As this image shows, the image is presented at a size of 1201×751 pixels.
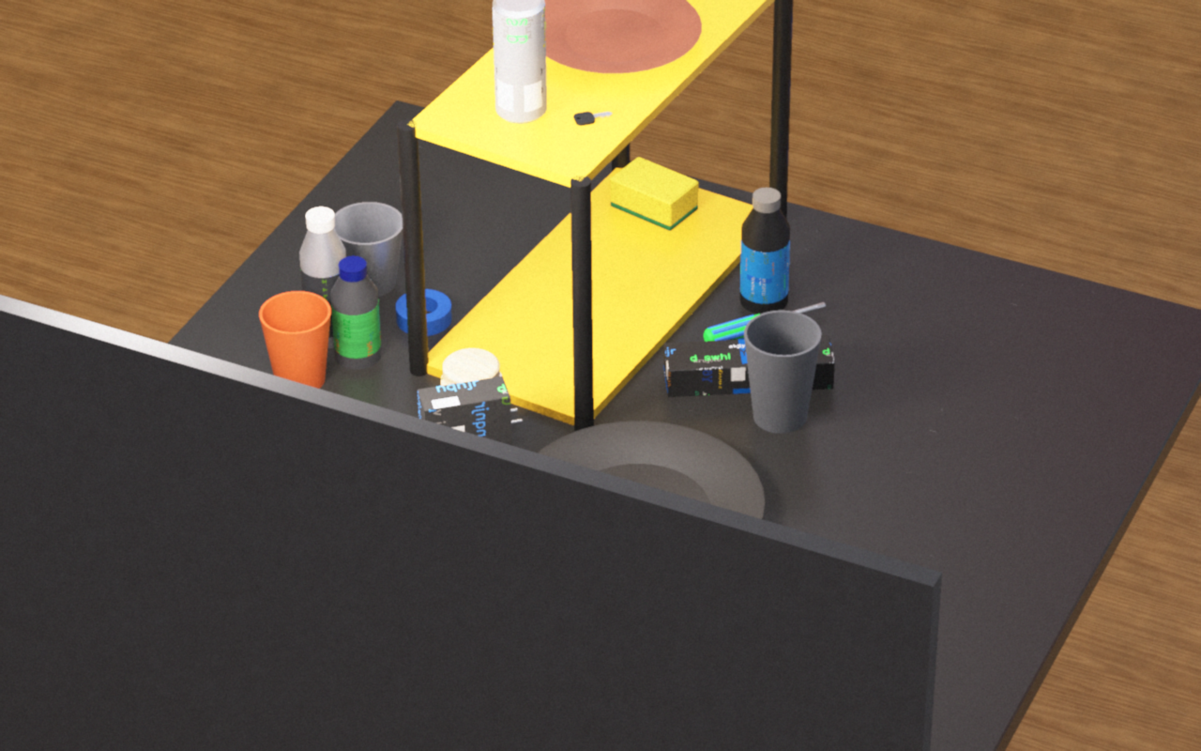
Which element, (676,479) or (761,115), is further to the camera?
(761,115)

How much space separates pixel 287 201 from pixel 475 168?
4.402 ft

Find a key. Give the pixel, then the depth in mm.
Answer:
[589,117], 3614 mm

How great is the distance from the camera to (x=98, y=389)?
10.593 ft

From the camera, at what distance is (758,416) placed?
3.715 m

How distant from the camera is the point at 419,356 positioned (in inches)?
148.90

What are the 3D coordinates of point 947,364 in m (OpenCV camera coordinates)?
(0.375, -0.012, 3.807)

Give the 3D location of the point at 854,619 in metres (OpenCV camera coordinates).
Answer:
(0.214, 0.206, 2.972)

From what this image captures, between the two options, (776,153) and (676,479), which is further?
(776,153)

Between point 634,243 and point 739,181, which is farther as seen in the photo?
point 739,181

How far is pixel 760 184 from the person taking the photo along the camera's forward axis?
17.838ft

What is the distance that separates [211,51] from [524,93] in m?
2.252

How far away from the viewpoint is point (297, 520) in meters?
3.211

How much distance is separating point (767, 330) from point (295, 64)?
2170 mm

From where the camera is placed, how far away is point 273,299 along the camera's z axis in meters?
3.760

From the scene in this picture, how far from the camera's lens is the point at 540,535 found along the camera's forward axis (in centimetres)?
308.2

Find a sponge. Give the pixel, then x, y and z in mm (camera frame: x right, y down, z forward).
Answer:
(654,193), at (61, -205, 3979)

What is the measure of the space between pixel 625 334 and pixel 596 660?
756 millimetres

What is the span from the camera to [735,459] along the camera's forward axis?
3.656 m
